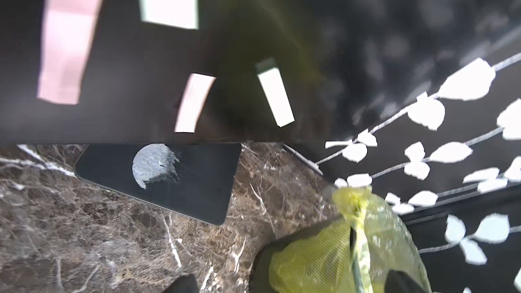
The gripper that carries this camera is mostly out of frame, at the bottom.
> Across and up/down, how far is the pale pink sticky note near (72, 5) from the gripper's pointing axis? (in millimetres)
124 mm left, 104 mm up.
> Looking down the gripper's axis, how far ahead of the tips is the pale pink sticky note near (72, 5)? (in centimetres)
9.0 cm.
